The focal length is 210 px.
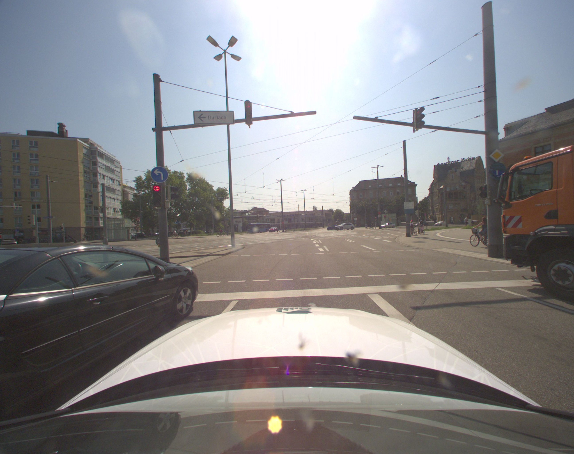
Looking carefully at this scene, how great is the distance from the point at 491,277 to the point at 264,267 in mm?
6952

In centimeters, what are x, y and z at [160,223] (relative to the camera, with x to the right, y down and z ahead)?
(-4230, -79, 6983)

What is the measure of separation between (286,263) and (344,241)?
40.2ft

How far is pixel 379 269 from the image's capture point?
737cm

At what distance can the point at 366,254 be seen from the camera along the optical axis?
1132 centimetres

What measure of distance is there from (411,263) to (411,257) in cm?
194

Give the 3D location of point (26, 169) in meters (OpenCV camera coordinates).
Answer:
(-56.43, -11.90, 45.73)

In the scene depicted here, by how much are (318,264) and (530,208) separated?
598 centimetres

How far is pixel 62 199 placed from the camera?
47296mm

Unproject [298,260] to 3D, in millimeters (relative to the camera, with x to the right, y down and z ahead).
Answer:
(361, 1564, 9785)

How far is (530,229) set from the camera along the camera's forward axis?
4.83 meters

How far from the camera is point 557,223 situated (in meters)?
4.30

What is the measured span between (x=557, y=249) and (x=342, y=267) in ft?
16.5

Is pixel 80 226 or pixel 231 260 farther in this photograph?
pixel 80 226

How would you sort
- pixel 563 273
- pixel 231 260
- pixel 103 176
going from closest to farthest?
pixel 563 273 < pixel 231 260 < pixel 103 176

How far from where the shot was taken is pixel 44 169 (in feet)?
153

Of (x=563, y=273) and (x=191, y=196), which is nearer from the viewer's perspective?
(x=563, y=273)

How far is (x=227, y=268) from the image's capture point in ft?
26.9

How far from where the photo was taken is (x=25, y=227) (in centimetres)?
4553

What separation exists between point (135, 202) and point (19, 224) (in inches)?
822

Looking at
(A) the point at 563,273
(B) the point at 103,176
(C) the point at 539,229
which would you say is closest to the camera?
(A) the point at 563,273

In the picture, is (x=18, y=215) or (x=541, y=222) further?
(x=18, y=215)

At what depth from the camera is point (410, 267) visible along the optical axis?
7.77 metres
